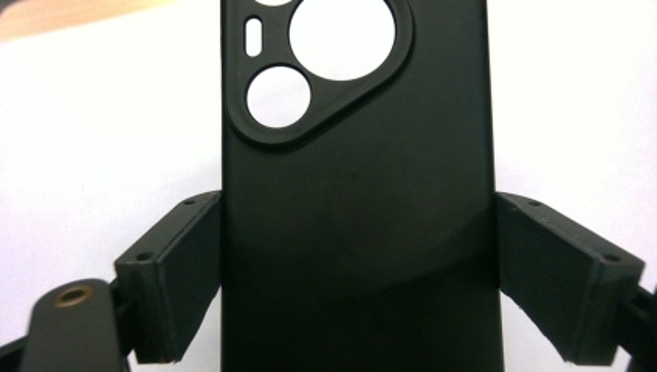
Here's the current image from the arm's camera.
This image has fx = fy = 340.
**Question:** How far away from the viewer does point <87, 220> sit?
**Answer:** 0.176 metres.

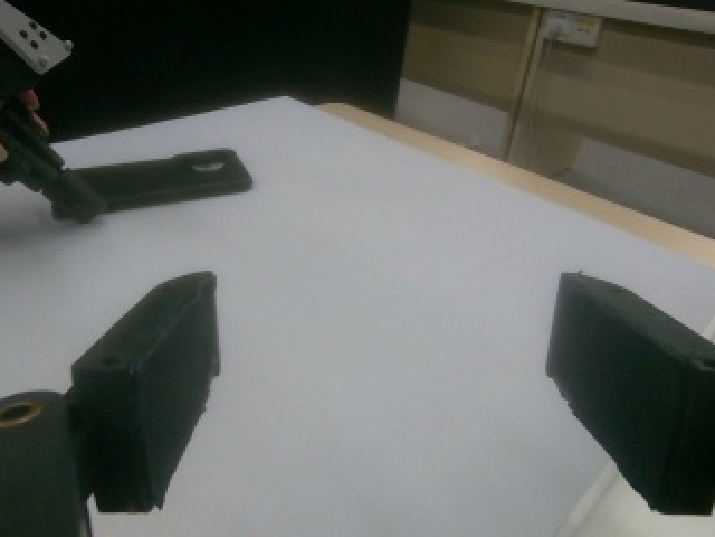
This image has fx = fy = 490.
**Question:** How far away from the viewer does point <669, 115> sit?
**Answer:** 1.461 metres.

